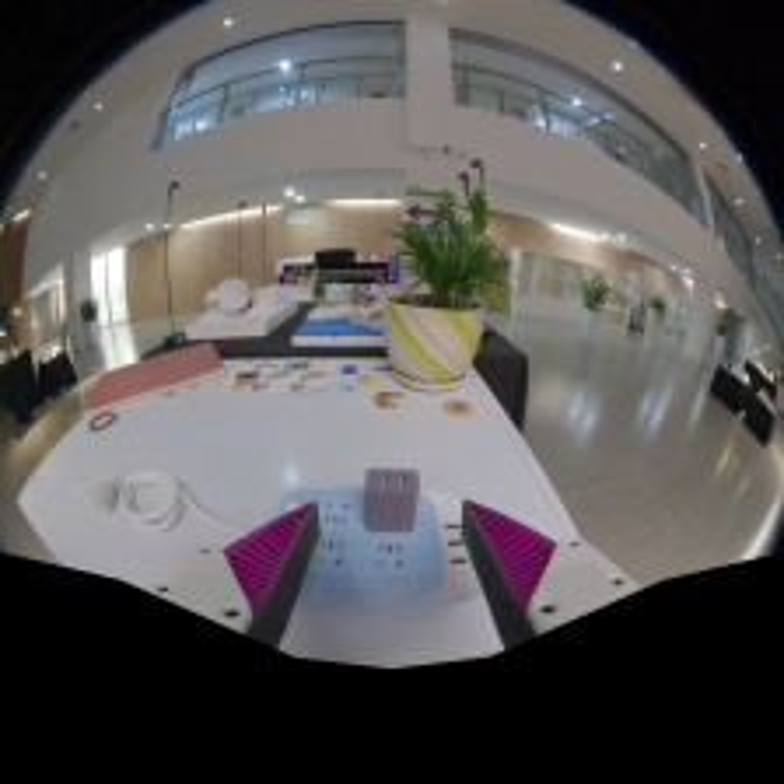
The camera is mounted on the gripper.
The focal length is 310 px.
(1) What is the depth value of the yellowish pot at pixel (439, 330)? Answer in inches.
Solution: ~18.2 inches.
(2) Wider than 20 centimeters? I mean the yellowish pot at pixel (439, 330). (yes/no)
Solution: No.
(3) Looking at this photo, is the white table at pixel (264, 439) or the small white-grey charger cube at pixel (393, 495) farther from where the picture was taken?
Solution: The white table.
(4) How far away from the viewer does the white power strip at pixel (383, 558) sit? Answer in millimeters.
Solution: ~200 millimeters.
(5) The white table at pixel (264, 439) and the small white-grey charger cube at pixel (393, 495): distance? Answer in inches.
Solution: ~9.8 inches.
